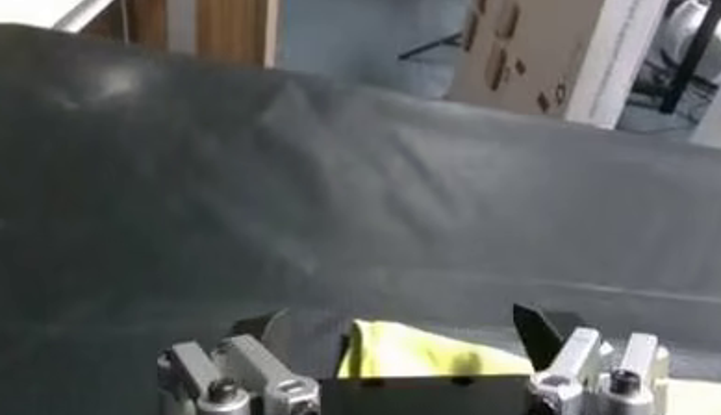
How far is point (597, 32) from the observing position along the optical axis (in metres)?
1.012

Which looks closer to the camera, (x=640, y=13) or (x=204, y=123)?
(x=204, y=123)

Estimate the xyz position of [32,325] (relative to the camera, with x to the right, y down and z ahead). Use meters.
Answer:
(-0.124, 0.044, 0.236)

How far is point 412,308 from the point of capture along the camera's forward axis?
0.889 feet

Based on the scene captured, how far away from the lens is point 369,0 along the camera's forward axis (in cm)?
276.3

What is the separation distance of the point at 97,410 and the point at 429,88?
81.53 inches

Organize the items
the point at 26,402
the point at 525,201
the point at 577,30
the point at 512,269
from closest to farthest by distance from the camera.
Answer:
the point at 26,402
the point at 512,269
the point at 525,201
the point at 577,30

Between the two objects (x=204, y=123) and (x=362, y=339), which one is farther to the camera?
(x=204, y=123)

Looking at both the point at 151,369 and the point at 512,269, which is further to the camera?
the point at 512,269

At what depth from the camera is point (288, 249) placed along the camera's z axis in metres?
0.287

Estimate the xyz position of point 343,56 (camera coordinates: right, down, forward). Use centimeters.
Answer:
(-6.2, -57.1, 227.9)

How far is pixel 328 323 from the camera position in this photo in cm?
25.8

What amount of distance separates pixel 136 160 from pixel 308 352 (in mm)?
146

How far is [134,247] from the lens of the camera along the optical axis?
27.4 cm

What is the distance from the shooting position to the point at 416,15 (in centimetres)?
272.2

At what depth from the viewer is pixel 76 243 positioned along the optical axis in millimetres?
270

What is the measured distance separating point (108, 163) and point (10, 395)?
0.436 feet

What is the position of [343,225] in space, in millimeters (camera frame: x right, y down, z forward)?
(-8, 8, 306)

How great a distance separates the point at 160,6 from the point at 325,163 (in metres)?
0.716

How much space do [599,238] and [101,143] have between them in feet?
0.896

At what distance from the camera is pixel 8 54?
14.85 inches

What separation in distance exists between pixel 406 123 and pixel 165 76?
15.6 cm

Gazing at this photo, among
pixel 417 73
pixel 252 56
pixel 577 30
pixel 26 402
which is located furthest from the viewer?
pixel 417 73
